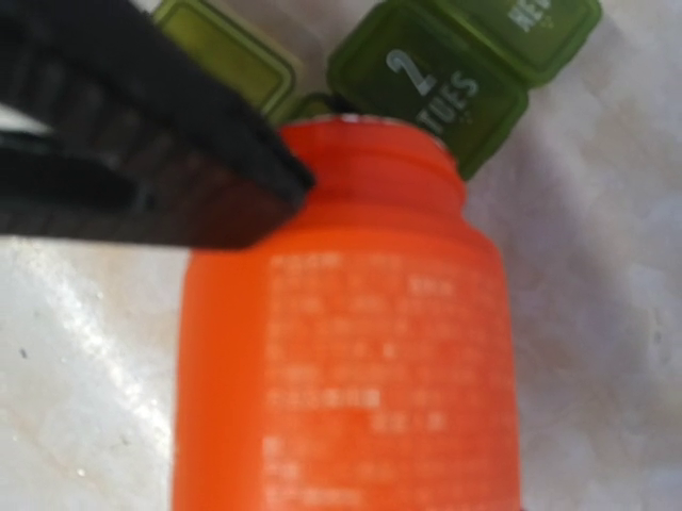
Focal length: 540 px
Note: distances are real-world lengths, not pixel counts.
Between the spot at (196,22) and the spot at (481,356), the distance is 10.2 cm.
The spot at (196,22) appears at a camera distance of 12.2 cm.
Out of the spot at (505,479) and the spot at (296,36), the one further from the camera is the spot at (296,36).
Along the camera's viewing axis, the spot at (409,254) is 6.5 cm out.
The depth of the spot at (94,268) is 14.1 cm.
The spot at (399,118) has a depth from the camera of 11.5 cm.
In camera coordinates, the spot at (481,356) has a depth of 6.6 cm.
